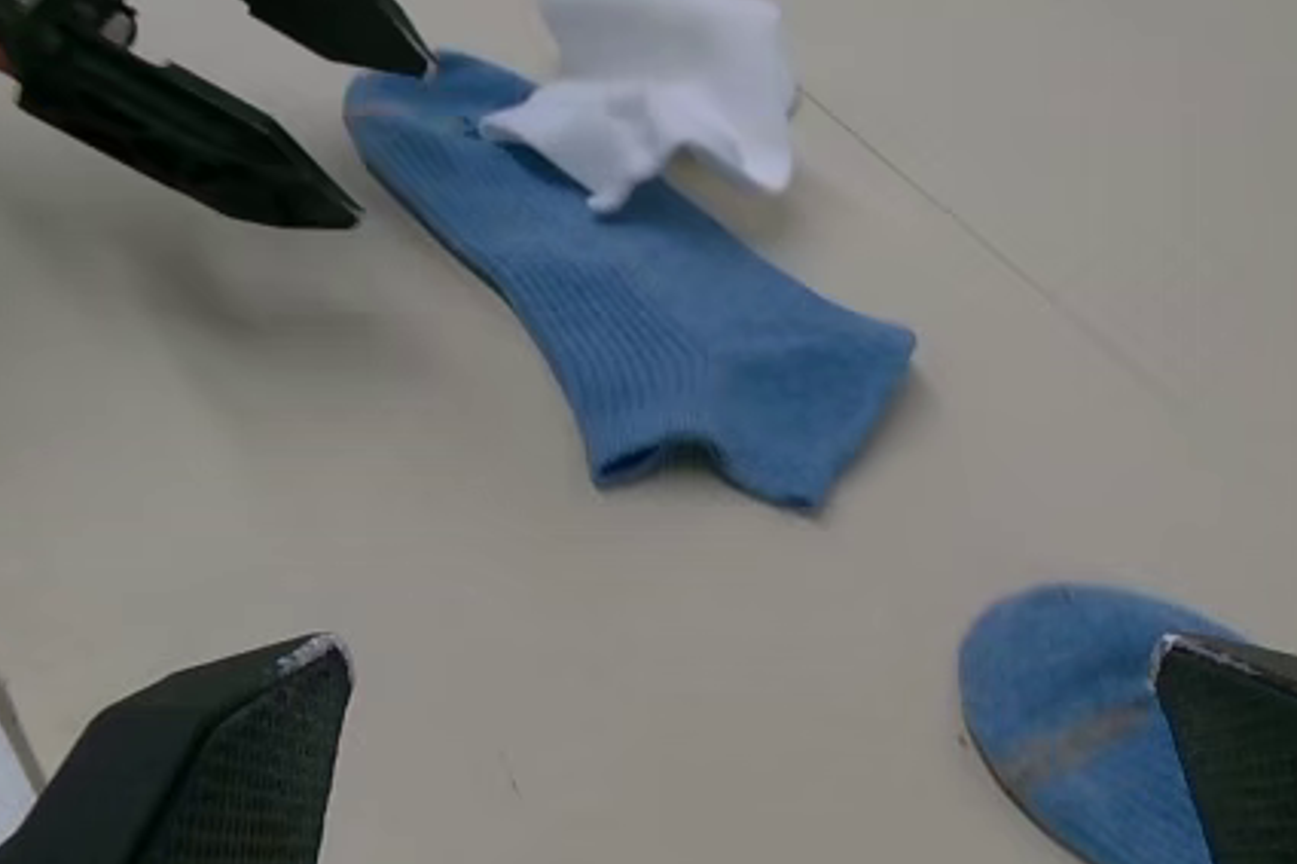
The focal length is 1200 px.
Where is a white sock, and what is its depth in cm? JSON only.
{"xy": [669, 59], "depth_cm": 34.6}
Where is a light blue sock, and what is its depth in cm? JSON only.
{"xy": [682, 343], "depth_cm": 29.5}
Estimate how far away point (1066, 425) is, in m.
0.303
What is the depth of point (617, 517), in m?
0.263
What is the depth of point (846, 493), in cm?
27.7
